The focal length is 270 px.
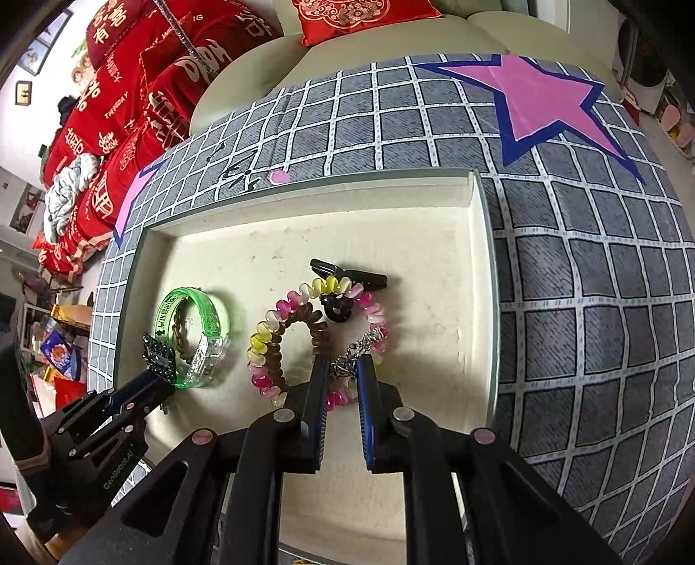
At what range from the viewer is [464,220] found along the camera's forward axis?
0.141 meters

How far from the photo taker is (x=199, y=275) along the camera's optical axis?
204mm

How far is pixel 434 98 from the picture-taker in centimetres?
17.4

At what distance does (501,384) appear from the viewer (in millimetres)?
115

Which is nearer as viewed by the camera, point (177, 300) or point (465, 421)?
point (465, 421)

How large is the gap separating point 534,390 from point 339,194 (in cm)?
15.8

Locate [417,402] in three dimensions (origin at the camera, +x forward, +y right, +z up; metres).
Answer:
(0.127, 0.040, -0.054)

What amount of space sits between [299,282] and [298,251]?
0.072ft

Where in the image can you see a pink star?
(539, 96)

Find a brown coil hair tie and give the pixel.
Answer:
[315, 330]

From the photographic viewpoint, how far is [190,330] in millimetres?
191

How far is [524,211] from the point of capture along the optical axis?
0.129 m

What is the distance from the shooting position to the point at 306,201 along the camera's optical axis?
164 millimetres

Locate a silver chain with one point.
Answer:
(359, 350)

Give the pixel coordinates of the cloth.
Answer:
(587, 304)

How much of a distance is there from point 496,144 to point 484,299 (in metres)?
0.125

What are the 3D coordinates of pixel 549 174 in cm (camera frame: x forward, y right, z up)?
(12.7, 14.4, 8.4)

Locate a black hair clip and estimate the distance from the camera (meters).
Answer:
(368, 280), 0.142 meters

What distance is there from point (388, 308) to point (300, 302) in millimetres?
48

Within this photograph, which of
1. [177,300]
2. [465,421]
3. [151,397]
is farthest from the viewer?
[177,300]

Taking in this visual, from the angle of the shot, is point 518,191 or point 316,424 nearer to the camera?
point 316,424

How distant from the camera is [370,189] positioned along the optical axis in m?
0.144
